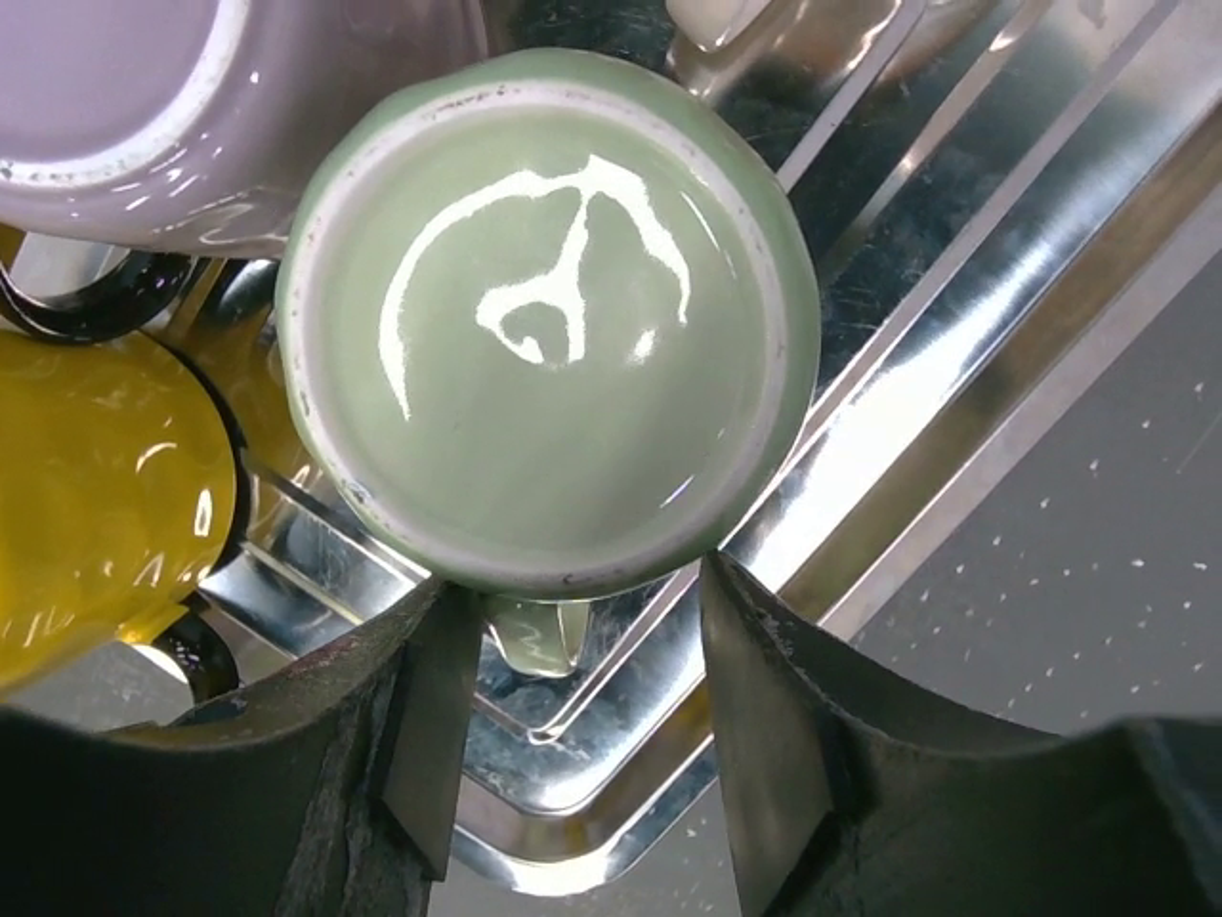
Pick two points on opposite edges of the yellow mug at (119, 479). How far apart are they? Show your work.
Physical span: about 7.2 cm
Endpoints: (119, 341), (119, 637)
Span in the image = 637 - 341 = 296 px
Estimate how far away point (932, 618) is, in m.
0.21
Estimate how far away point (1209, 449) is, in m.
0.19
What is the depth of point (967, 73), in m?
0.17
